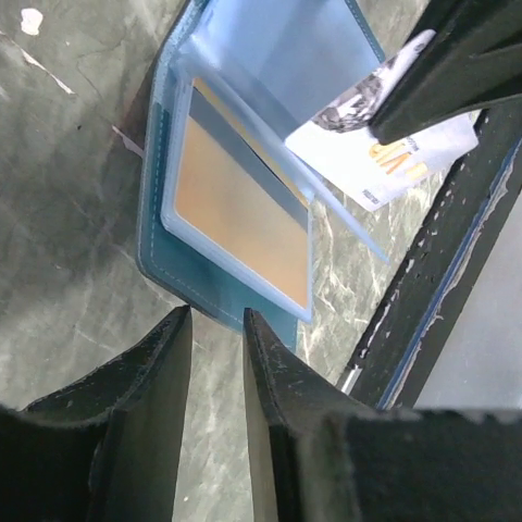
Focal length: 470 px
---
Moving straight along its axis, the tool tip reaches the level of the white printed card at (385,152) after 65 millimetres.
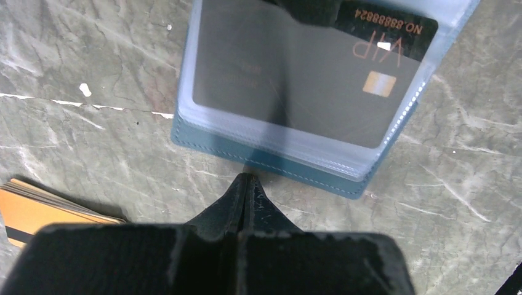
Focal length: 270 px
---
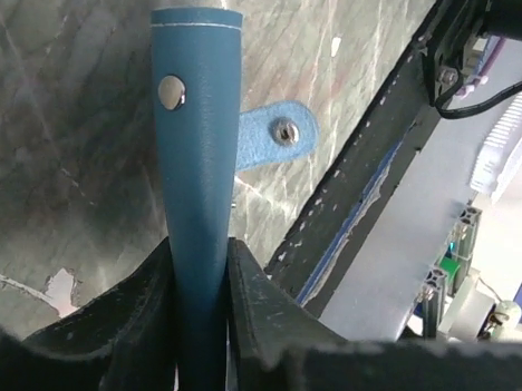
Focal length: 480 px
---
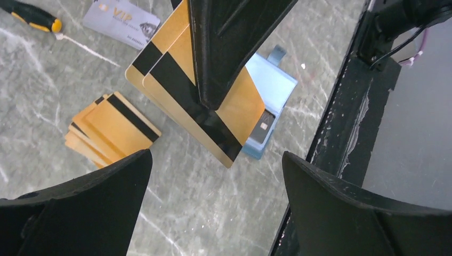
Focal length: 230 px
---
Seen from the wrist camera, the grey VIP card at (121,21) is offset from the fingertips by 147 millimetres left.
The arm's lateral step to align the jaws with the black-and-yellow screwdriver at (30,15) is 238 millimetres left.
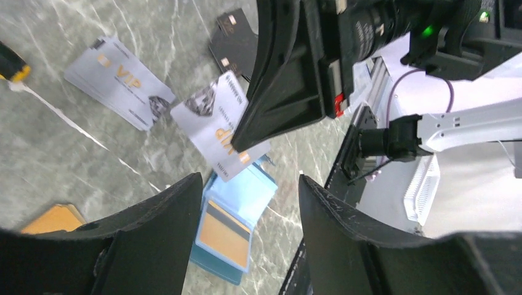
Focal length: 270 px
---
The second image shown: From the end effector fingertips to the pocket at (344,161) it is 53 millimetres.
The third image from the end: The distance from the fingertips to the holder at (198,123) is 60 millimetres.
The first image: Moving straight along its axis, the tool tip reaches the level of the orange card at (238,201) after 37 millimetres.
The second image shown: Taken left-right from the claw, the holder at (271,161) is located 12 millimetres right.
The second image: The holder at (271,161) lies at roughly 135 millimetres from the camera.
